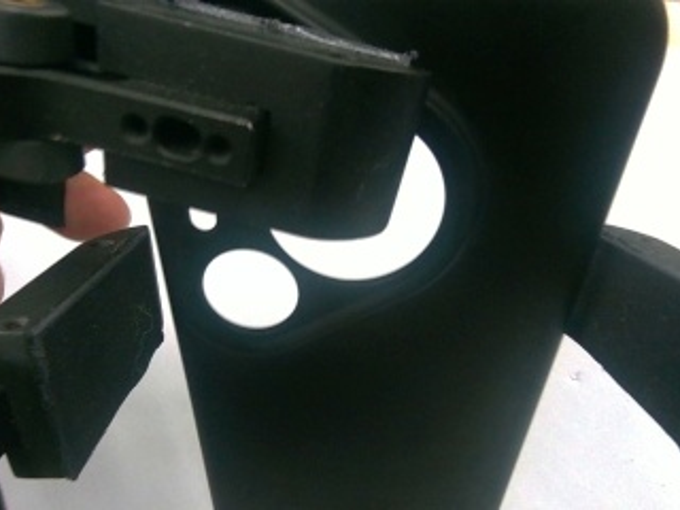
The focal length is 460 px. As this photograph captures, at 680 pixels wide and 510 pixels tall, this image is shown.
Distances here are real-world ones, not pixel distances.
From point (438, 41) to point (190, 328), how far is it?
0.07 meters

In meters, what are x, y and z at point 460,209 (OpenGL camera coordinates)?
(0.019, 0.007, -0.075)

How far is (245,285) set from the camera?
261mm

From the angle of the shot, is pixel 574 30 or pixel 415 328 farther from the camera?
pixel 415 328

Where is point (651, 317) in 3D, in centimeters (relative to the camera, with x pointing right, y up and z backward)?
(4.9, -1.0, -7.4)

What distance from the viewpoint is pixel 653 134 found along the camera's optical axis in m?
0.27

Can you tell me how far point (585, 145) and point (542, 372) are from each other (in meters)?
0.04

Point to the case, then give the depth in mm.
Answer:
[392, 351], 87 mm

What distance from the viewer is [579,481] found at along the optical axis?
0.17 meters

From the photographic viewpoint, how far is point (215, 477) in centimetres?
10.4

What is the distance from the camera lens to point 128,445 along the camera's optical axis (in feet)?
0.70

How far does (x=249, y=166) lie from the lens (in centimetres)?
5.8

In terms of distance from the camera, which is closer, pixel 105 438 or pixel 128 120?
pixel 128 120

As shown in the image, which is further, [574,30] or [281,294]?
[281,294]

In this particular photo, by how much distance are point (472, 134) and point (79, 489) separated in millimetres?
230

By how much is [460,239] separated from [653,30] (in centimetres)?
3.9

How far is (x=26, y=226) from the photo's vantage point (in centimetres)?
33.6

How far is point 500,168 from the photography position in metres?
0.07
